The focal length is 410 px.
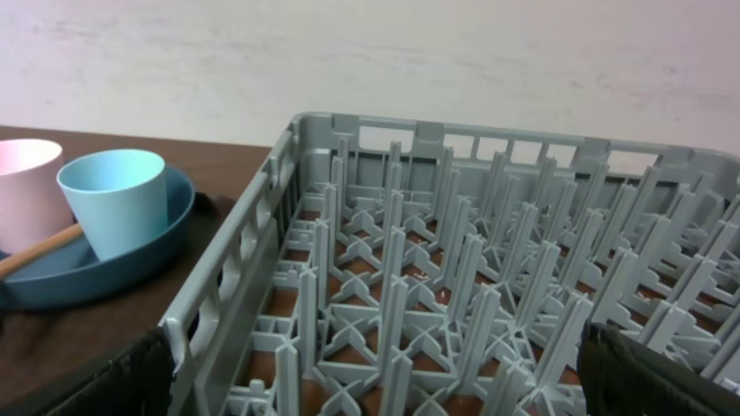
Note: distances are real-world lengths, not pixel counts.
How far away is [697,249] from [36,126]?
0.874 m

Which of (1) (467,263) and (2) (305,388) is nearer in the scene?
(2) (305,388)

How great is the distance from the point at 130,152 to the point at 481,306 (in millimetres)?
311

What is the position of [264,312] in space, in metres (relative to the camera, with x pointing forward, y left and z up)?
(0.311, 0.080, -0.080)

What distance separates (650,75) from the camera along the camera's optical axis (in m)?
0.548

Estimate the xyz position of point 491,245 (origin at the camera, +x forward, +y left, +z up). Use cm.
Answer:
(40.5, -12.0, -3.7)

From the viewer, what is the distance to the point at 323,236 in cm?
30.2

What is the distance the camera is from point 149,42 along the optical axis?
547 mm

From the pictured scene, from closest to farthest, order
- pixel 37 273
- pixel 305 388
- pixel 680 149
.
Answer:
pixel 305 388 < pixel 37 273 < pixel 680 149

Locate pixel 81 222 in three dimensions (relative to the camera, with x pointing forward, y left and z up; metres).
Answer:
(0.316, 0.224, -0.011)

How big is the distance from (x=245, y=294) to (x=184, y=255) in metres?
0.136

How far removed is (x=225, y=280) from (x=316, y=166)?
22.3 centimetres

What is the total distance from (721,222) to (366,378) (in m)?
0.312

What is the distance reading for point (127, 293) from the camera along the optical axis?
1.077 feet

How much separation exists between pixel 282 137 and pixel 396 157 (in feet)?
0.396

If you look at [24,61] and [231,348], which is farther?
[24,61]

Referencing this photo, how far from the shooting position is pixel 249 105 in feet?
1.922

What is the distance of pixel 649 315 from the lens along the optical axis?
34.2cm

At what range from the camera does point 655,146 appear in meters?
0.428

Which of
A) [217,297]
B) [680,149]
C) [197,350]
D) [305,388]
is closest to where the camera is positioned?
[197,350]

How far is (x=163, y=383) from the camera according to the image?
0.299 feet

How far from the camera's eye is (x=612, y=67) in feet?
1.788
